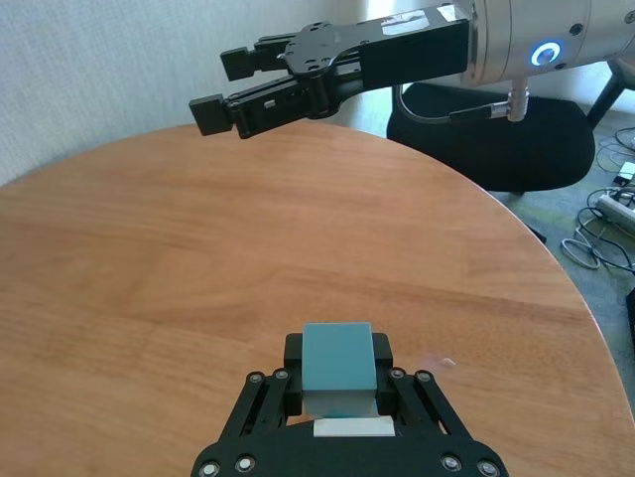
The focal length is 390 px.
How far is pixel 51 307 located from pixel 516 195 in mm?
1532

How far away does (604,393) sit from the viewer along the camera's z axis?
0.780ft

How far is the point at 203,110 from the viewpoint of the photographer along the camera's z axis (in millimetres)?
202

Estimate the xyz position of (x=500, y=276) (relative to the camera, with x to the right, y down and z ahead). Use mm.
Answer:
(147, 27, 304)

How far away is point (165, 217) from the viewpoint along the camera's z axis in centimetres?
37.2

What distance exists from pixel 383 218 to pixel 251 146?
0.188 m

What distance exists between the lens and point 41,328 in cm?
29.1

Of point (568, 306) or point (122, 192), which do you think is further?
point (122, 192)

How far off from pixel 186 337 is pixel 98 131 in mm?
360

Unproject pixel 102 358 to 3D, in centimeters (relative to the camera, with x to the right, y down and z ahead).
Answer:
(-14.7, 8.1, 27.1)

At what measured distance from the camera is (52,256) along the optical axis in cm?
34.3

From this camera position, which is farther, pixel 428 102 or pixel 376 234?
pixel 428 102

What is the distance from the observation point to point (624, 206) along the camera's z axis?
130.5cm

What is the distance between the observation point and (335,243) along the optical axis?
13.27 inches

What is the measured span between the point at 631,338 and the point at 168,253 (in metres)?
1.236

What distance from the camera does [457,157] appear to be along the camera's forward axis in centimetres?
97.0

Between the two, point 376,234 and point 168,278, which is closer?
point 168,278

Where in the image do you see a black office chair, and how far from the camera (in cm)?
(496, 148), 95.2 cm

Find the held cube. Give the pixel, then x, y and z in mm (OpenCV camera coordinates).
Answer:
[339,363], at (11, 47, 153)
